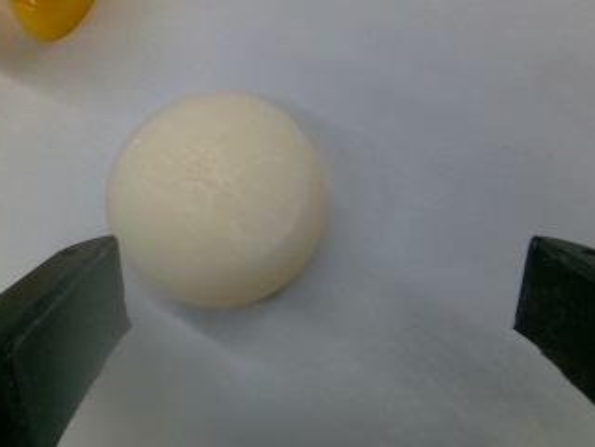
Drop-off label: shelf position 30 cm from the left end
depth from camera for point x=19, y=77
I need it in inches.
6.7 in.
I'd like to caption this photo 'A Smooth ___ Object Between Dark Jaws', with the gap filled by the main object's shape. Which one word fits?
Round
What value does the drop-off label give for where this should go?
The label gives 30 cm.
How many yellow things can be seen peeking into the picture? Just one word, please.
One
Tell me the distance between the camera and point x=424, y=224. I need it in inches.
5.7 in.
For this image, determine the depth of the white ball located at x=218, y=198. I need it in inches.
4.4 in.
Hey, which is nearer the camera, point x=259, y=326 or point x=103, y=310?
Point x=103, y=310.
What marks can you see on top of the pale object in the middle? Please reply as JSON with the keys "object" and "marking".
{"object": "pale object in the middle", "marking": "faint scuffs or scratches"}
